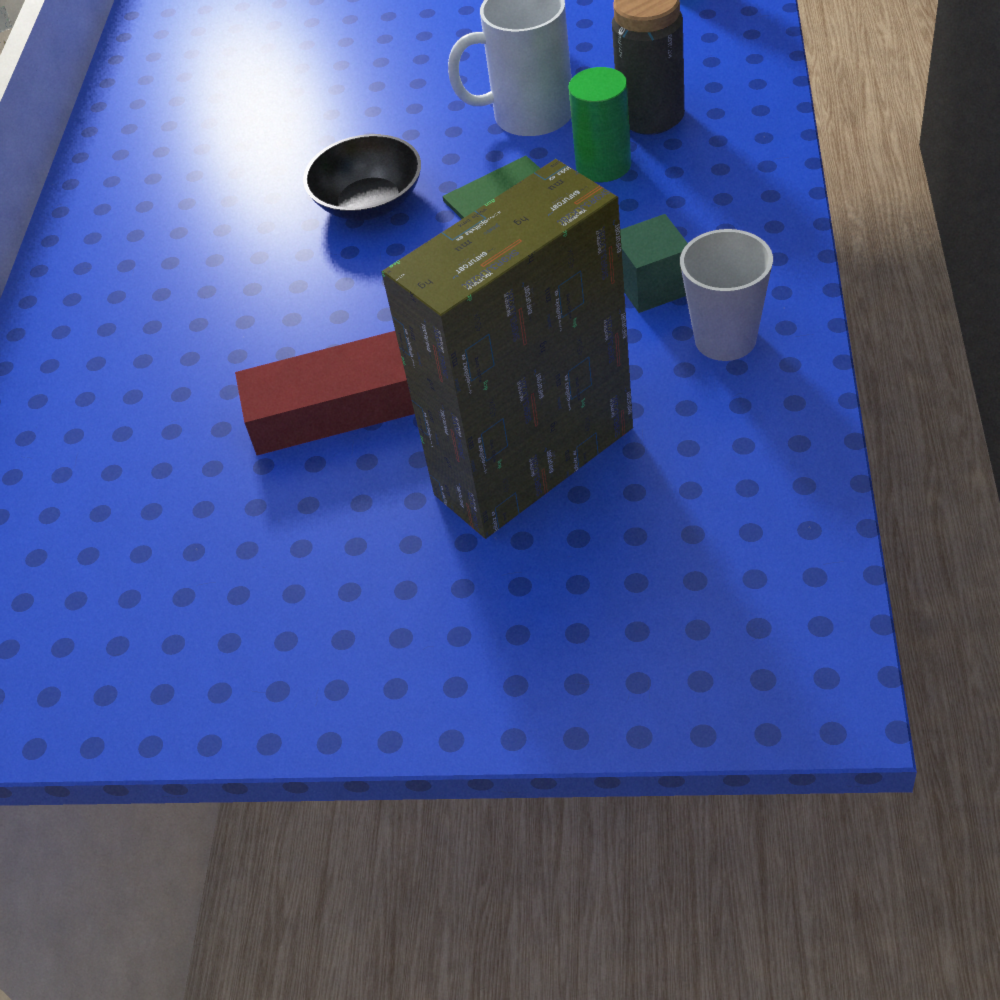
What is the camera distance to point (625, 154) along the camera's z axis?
1.255m

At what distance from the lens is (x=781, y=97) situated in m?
1.314

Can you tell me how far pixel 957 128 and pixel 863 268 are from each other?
0.255 meters

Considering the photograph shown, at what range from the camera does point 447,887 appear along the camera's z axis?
1699mm

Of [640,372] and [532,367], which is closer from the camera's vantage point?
[532,367]

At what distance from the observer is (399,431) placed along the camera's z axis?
1.106m

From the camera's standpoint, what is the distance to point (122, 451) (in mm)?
1126

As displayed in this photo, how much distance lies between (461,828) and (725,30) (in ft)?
3.146

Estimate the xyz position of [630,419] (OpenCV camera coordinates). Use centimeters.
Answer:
(9.7, -6.0, 107.0)

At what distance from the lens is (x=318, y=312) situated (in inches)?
47.33

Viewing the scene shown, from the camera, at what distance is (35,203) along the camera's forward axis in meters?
1.340

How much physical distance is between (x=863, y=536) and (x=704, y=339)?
20.6cm

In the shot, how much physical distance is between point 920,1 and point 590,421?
2.037 meters

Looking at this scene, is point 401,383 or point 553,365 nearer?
point 553,365

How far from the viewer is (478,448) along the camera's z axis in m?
0.961

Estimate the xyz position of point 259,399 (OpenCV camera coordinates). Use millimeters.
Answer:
(-182, -76, 1091)

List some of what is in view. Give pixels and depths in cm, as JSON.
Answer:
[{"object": "block", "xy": [324, 393], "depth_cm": 108.7}, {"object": "mug", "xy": [521, 65], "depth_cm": 126.3}]

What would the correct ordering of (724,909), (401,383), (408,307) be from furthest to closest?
(724,909) > (401,383) > (408,307)
